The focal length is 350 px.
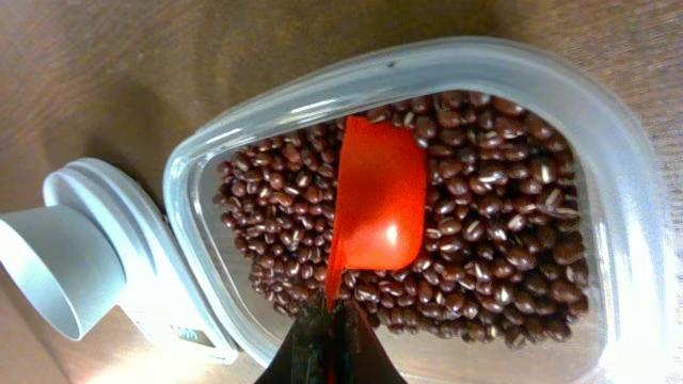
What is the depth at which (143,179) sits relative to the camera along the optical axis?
0.968ft

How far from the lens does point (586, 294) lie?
10.4 cm

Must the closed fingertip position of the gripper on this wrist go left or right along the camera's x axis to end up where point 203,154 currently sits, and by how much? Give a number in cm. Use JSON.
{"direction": "left", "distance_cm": 4.8}

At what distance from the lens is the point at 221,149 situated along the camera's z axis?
0.126 m

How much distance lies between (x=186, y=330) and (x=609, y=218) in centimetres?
35.5

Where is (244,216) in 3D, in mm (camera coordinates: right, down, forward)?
(-43, 11, 158)

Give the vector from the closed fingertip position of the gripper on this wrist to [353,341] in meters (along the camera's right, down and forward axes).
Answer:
(0.003, -0.005, -0.026)

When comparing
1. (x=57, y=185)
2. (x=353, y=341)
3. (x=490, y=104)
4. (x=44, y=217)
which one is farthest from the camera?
(x=57, y=185)

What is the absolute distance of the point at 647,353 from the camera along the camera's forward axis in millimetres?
75

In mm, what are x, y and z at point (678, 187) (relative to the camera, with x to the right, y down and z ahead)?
(118, -1, 120)

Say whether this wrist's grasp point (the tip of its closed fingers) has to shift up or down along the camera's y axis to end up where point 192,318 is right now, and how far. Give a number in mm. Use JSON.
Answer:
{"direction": "down", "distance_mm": 80}

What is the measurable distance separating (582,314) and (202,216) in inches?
5.70

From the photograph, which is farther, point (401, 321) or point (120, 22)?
point (120, 22)

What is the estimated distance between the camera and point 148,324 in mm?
378

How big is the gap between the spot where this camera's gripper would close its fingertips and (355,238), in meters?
0.028

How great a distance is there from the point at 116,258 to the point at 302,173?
0.233 m

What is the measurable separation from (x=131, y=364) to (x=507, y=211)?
643 millimetres

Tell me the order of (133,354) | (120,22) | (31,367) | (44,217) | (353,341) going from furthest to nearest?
1. (31,367)
2. (133,354)
3. (44,217)
4. (120,22)
5. (353,341)

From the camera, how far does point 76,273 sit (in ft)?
0.840

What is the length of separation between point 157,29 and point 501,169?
0.219 m

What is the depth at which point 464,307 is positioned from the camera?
123mm

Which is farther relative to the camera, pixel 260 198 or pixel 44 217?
pixel 44 217

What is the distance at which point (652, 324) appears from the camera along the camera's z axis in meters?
0.072

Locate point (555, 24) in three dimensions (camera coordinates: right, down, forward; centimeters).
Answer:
(7.5, -5.8, 11.8)

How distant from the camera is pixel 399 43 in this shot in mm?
146
